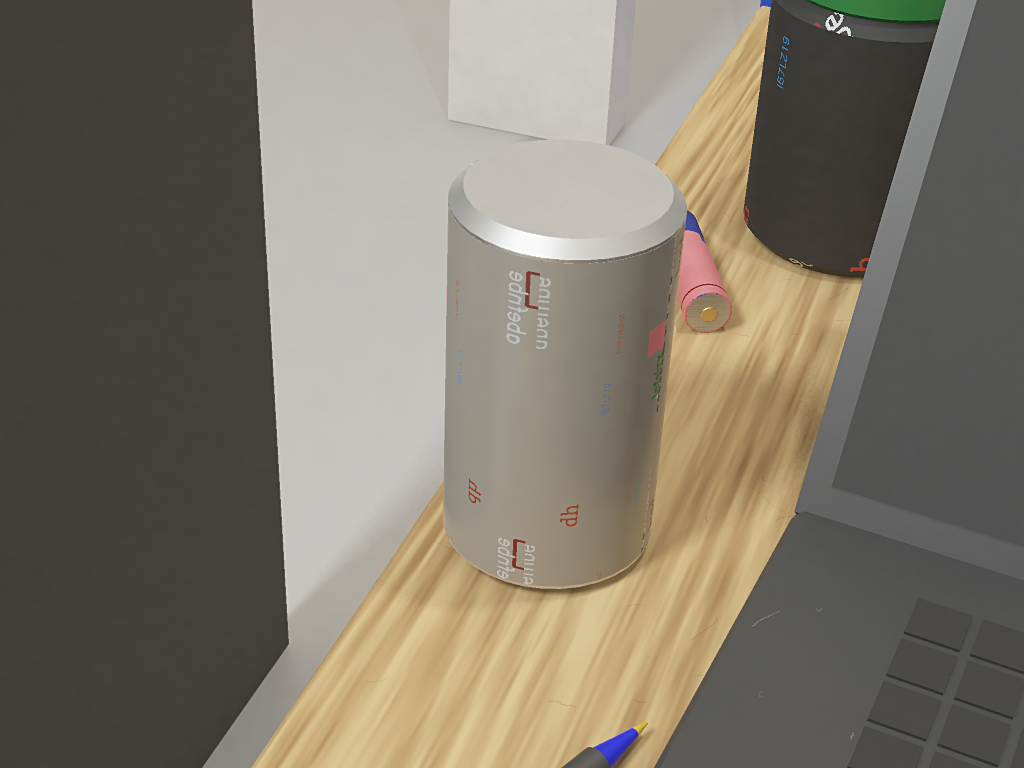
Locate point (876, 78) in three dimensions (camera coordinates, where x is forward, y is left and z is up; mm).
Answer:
(596, -134, 112)

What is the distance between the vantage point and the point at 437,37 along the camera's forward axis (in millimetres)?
2371

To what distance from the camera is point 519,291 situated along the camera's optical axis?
429 millimetres

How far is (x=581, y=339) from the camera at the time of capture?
435 mm

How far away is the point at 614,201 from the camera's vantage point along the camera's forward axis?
0.439m

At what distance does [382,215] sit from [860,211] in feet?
4.388

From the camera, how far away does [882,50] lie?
59.0 cm

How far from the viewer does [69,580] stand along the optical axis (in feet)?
3.166

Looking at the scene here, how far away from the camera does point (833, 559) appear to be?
489 millimetres

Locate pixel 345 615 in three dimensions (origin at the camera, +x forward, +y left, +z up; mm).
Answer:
(1360, 140, -194)

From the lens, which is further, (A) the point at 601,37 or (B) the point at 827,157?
(A) the point at 601,37

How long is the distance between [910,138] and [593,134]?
1592 mm

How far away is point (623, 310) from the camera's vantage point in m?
0.434

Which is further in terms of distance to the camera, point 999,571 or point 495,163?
point 999,571

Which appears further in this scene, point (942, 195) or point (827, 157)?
point (827, 157)

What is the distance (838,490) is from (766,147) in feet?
0.611

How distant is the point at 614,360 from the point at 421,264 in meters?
1.406

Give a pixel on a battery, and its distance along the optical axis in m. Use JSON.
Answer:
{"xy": [701, 284], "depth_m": 0.607}
